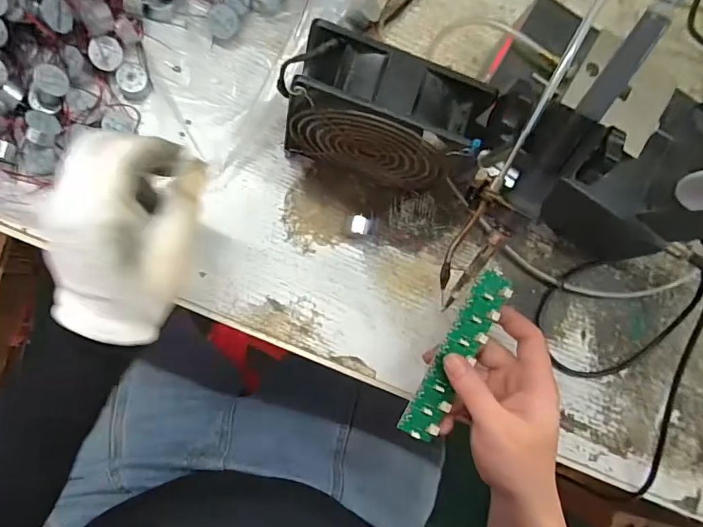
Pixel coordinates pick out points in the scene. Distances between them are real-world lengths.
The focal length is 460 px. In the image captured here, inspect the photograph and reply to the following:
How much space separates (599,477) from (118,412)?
474 mm

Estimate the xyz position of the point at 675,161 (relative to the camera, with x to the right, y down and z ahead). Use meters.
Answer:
(0.232, -0.072, 0.364)

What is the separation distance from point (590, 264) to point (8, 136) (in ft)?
1.606

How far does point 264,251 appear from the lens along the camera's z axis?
1.231 ft

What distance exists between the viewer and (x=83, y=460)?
0.437 meters

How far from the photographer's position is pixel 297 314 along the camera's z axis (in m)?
0.374

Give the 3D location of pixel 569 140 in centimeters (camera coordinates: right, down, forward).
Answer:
(11.5, -6.5, 26.5)

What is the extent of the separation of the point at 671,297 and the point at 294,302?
338mm

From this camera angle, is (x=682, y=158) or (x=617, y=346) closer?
(x=682, y=158)

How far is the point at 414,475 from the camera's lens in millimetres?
504

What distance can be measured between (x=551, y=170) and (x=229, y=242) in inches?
9.21

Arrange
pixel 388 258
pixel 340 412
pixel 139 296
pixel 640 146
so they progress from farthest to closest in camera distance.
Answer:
1. pixel 340 412
2. pixel 388 258
3. pixel 640 146
4. pixel 139 296

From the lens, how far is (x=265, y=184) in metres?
0.382

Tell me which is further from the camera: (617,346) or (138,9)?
(617,346)

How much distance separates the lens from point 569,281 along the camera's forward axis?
16.73 inches

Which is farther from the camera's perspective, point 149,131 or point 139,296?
point 149,131

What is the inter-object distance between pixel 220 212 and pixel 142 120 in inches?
3.64

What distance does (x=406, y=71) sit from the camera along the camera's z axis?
11.23 inches

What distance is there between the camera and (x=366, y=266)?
392 mm

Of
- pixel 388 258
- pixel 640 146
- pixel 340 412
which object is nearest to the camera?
pixel 640 146

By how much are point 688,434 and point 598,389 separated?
0.305 feet

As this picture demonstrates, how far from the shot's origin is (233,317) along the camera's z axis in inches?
14.29

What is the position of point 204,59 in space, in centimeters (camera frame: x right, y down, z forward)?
(-12.2, -16.4, 38.1)
